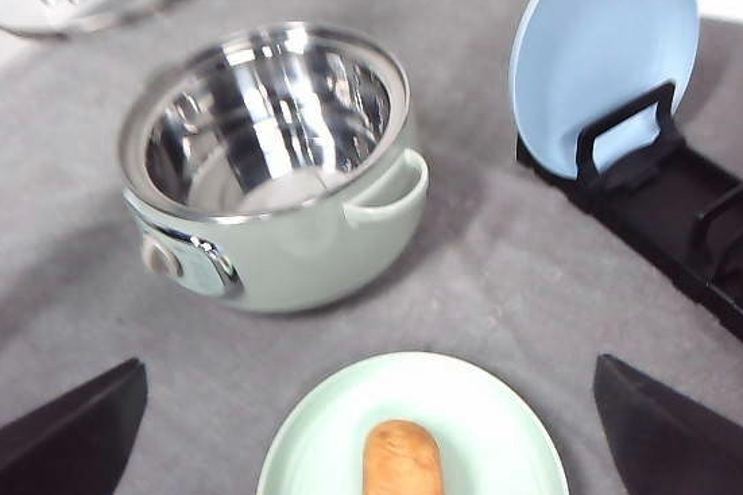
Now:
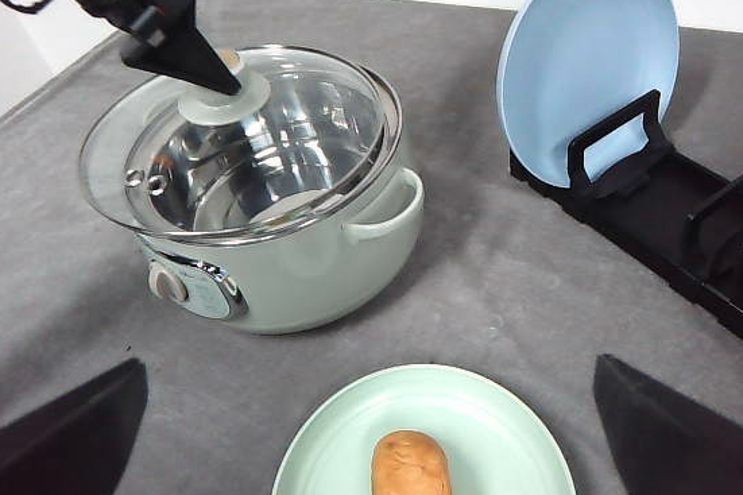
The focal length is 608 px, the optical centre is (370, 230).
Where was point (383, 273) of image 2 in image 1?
[382, 257]
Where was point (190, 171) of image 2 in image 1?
[187, 141]
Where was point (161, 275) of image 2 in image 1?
[154, 249]
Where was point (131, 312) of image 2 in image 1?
[122, 283]
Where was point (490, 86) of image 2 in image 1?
[499, 67]
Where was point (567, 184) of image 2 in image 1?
[574, 173]
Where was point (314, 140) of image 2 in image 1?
[316, 114]
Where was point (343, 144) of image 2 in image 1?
[345, 120]
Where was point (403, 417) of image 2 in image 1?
[397, 406]
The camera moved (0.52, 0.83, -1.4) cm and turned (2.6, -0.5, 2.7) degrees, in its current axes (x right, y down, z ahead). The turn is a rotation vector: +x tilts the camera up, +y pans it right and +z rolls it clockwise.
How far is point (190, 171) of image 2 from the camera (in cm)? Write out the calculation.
In image 1: (187, 141)
Lens distortion: small
Without the rotation = (187, 141) rotated by (-2.6, 0.5, -2.7) degrees = (190, 178)
Disparity in y = 178 − 171 = 7 px, too small to triangulate
Depth by eye ≈ 57.5 cm
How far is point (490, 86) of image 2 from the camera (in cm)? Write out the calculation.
In image 1: (499, 67)
Lens distortion: small
Without the rotation = (499, 67) rotated by (-2.6, 0.5, -2.7) degrees = (496, 90)
Disparity in x = 496 − 490 = 6 px, too small to triangulate
Depth by eye ≈ 72.2 cm
